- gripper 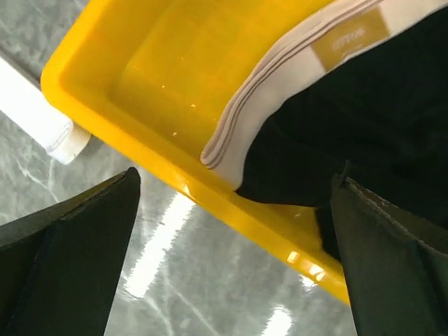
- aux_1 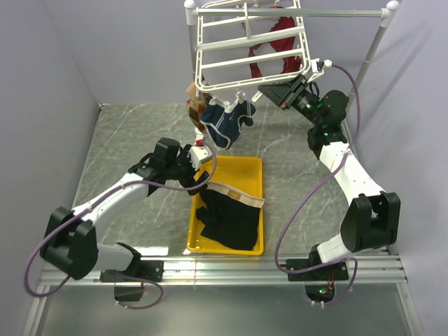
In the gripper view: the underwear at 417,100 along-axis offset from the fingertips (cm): 10.9
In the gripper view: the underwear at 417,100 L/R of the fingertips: right
